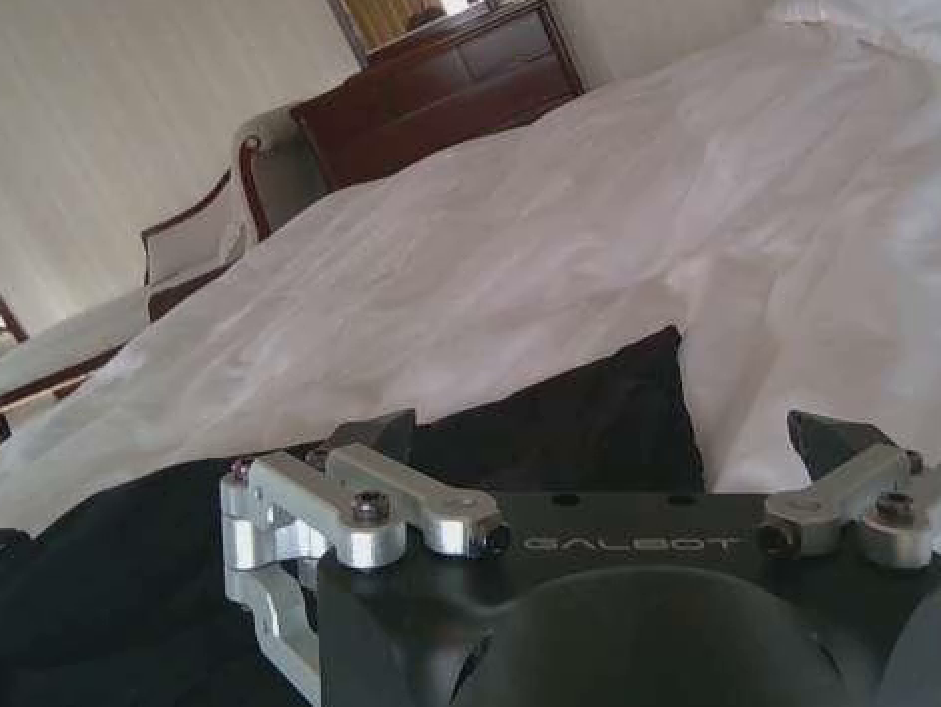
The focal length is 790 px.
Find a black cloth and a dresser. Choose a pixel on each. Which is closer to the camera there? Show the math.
Black cloth: pixel (101, 619), depth ≈ 38.5 cm
Dresser: pixel (488, 77), depth ≈ 320.9 cm
Compare the depths: 38.5 < 320.9
Answer: black cloth
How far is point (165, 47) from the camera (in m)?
3.68
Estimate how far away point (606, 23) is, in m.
3.58
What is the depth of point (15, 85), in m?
3.76
